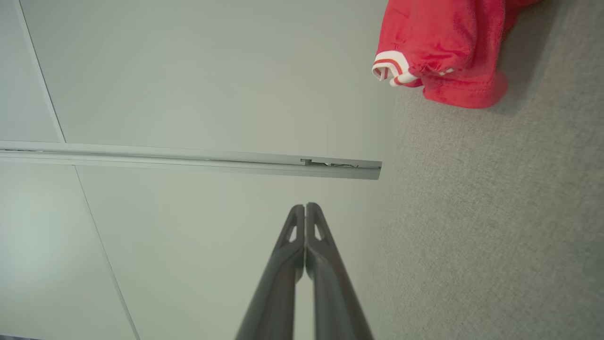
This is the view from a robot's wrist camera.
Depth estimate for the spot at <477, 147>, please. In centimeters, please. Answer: 17.9 centimeters
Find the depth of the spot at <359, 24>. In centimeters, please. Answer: 58.5 centimeters
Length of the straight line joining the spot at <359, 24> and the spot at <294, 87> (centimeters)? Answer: 22.4 centimeters
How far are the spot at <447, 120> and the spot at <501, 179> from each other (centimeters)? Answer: 8.7 centimeters
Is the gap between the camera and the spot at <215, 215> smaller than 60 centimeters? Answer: no
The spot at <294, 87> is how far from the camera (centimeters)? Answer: 65.3 centimeters
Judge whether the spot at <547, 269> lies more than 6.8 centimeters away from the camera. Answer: yes
